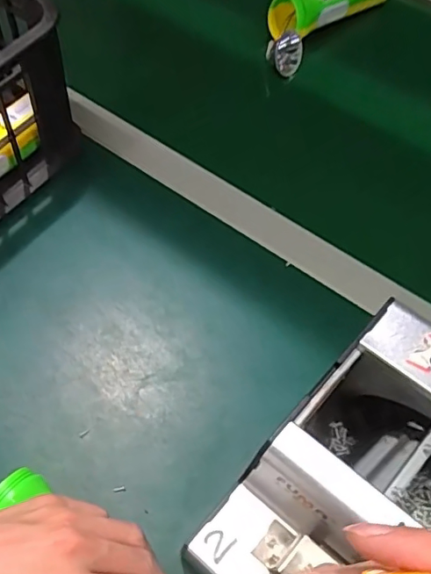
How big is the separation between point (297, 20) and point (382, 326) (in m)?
0.48

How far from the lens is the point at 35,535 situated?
264 millimetres

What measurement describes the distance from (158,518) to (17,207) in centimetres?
32.6

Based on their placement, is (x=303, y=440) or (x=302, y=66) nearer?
(x=303, y=440)

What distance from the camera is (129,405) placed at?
405mm

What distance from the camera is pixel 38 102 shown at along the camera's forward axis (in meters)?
0.48

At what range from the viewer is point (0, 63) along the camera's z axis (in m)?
0.41

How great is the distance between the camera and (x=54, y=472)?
368 mm

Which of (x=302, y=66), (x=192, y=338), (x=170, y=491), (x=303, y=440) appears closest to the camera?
(x=303, y=440)

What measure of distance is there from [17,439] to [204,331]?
0.18 meters

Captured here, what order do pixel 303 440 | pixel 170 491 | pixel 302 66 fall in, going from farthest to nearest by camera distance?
1. pixel 302 66
2. pixel 170 491
3. pixel 303 440

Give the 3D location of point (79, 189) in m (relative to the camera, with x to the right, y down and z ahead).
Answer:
(-0.137, -0.094, 0.516)

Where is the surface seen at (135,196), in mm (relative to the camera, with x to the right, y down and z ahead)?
(-81, -86, 514)

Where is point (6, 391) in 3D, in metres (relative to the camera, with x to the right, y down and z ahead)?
(-0.176, 0.088, 0.403)

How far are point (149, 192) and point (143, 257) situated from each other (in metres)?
0.07

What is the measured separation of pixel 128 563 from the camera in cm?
27.8

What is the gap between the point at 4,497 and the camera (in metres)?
0.31

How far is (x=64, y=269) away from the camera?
0.47m

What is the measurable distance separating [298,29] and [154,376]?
1.488 ft

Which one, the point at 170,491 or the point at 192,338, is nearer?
the point at 170,491

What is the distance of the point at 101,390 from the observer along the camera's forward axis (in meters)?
0.41

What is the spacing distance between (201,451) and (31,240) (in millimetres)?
258
